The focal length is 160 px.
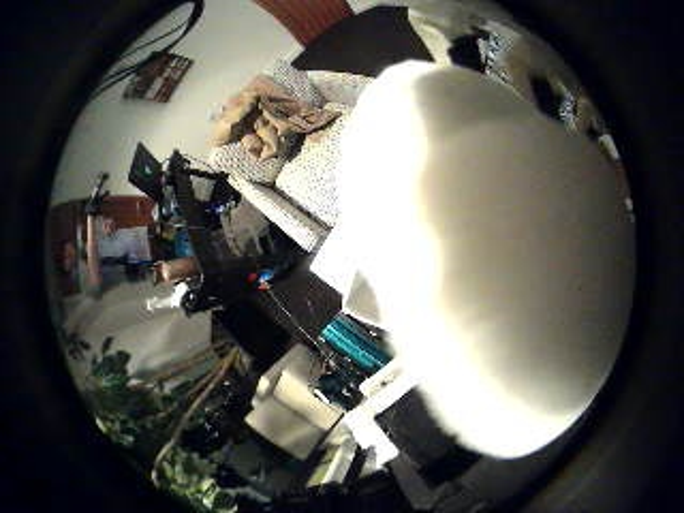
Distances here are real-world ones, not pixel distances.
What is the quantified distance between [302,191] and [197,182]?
1.915 metres

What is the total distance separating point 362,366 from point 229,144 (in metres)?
1.059

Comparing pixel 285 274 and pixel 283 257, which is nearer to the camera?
pixel 283 257

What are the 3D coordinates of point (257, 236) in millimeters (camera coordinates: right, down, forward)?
(-488, -98, 903)

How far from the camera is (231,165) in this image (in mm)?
650

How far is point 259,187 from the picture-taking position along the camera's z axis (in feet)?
2.581

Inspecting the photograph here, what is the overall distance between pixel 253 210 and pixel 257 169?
0.336m

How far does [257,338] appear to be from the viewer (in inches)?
47.52

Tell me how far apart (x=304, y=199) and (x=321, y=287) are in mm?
712

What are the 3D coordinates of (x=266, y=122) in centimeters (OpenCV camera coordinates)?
(-32.4, -57.8, 55.4)

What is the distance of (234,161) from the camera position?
638 mm

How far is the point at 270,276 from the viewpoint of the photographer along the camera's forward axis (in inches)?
40.54

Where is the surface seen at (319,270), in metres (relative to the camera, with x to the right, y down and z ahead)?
(-0.052, 0.047, 0.424)

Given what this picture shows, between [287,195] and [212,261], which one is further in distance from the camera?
[287,195]

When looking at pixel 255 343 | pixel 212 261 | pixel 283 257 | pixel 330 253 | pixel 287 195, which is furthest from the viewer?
pixel 255 343

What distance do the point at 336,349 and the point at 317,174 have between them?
2.529ft

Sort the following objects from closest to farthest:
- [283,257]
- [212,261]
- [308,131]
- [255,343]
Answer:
1. [212,261]
2. [308,131]
3. [283,257]
4. [255,343]

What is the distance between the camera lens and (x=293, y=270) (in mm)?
1327

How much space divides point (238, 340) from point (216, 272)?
2.841 ft

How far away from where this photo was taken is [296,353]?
1.190 m

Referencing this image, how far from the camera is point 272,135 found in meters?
0.587

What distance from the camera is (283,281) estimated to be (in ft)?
4.501

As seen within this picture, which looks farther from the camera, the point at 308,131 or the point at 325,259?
the point at 308,131
